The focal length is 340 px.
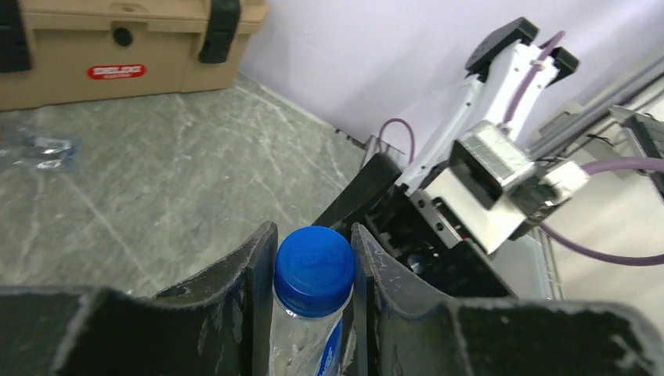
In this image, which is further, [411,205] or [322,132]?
[322,132]

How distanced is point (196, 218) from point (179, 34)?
0.27 m

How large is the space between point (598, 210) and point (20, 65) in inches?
42.90

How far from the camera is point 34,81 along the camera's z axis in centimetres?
43.2

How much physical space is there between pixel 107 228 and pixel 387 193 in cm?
37.5

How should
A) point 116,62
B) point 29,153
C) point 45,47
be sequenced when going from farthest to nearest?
1. point 116,62
2. point 29,153
3. point 45,47

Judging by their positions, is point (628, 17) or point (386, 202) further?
point (628, 17)

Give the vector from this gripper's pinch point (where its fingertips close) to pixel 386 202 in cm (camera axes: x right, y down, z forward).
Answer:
(4.6, -0.9, 9.6)

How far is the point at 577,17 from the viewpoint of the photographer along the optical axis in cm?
55.2

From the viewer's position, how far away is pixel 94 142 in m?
0.49

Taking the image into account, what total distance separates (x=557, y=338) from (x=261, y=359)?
79 millimetres

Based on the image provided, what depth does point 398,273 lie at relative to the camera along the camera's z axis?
90 mm

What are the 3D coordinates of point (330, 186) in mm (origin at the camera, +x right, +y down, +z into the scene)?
(-2, -8, 655)

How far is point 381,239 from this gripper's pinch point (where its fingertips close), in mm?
112

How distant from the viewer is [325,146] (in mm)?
713

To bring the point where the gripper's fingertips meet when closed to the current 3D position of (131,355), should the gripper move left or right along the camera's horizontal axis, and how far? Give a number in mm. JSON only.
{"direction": "left", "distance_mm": 17}

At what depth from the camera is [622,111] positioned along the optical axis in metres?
0.55

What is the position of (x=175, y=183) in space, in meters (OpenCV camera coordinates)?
(-0.235, -0.010, 0.508)

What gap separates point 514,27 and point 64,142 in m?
0.61

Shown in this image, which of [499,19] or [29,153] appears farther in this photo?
[499,19]

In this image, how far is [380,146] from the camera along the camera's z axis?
2.601 ft

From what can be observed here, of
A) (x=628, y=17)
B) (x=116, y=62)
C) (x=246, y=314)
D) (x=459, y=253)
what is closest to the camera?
(x=246, y=314)

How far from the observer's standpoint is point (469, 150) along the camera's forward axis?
7.97 inches

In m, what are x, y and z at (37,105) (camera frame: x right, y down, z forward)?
(-0.411, -0.119, 0.467)

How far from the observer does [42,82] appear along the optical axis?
1.445ft

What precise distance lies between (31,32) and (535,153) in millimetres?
833

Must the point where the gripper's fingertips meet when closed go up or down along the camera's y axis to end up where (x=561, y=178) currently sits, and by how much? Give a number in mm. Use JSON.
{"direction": "up", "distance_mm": 24}
